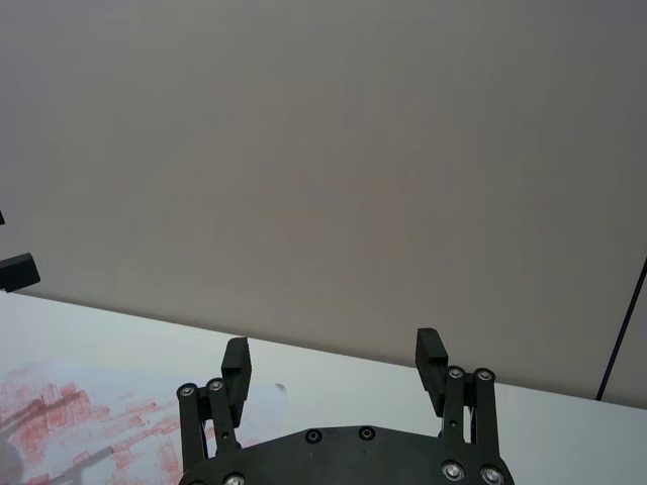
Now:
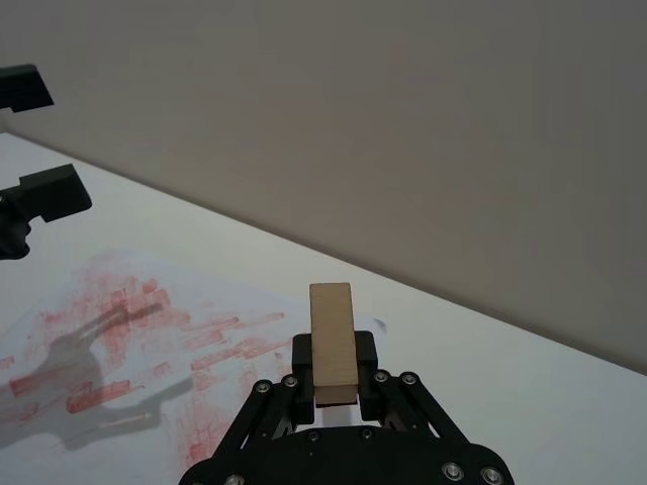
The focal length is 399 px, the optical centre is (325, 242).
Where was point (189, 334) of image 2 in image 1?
[108, 424]
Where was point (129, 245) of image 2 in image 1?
[47, 358]
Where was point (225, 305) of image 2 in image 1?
[142, 394]
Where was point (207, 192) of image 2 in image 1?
[122, 305]
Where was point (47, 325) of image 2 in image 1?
out of view
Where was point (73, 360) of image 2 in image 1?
out of view
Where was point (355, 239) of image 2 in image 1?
[252, 325]
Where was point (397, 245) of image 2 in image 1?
[286, 323]
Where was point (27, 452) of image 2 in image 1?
out of view
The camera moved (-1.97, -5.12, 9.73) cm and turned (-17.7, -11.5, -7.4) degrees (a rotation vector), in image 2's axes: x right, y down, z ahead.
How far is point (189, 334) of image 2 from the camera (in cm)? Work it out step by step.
Match in image 1: (108, 424)
Lens distortion: small
With the camera's turn undone = (108, 424) rotated by (17.7, 11.5, 7.4) degrees = (204, 262)
Parallax in y = 262 − 334 = -72 px
Pixels from centre = 262 − 242 = 20 px
Depth = (focal length × move down − pixels from centre × move ahead) ÷ parallax = (399 × (-5.12) − 20 × 9.73) ÷ (-72) = (-2042.88 − 194.6) ÷ (-72) = -2237.48 ÷ (-72) = 31.1 cm
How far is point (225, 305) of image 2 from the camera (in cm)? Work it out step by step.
Match in image 1: (142, 394)
Lens distortion: small
With the camera's turn undone = (142, 394) rotated by (17.7, 11.5, 7.4) degrees = (231, 242)
Parallax in y = 242 − 305 = -63 px
Pixels from centre = 242 − 242 = 0 px
Depth = (focal length × move down − pixels from centre × move ahead) ÷ parallax = (399 × (-5.12) − 0 × 9.73) ÷ (-63) = (-2042.88 − 0) ÷ (-63) = -2042.88 ÷ (-63) = 32.4 cm
